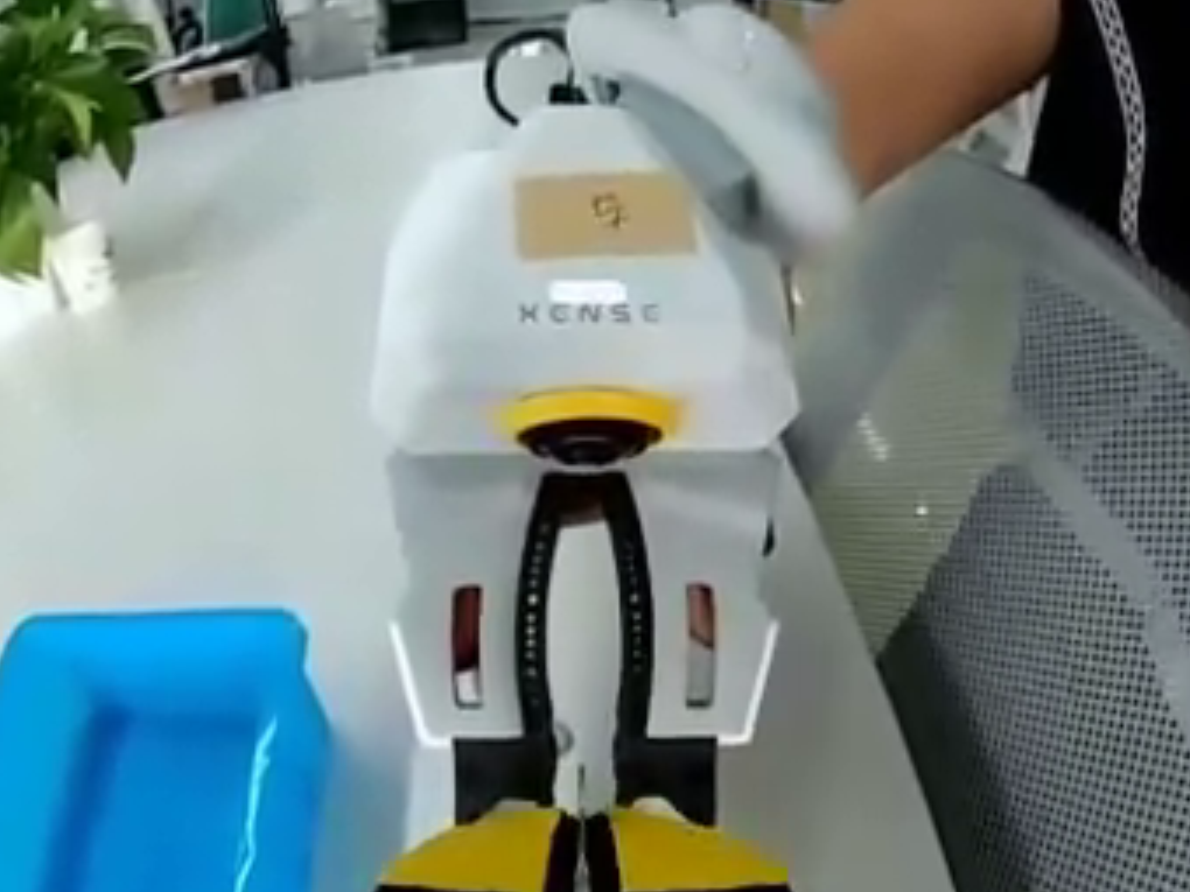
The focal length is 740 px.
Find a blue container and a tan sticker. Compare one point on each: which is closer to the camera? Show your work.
Blue container: at (124, 841), depth ≈ 19.8 cm
Tan sticker: at (568, 211), depth ≈ 9.7 cm
Depths: 9.7 < 19.8
Answer: tan sticker
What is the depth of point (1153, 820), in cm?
15.0
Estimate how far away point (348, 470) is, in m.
0.35
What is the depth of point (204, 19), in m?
1.25
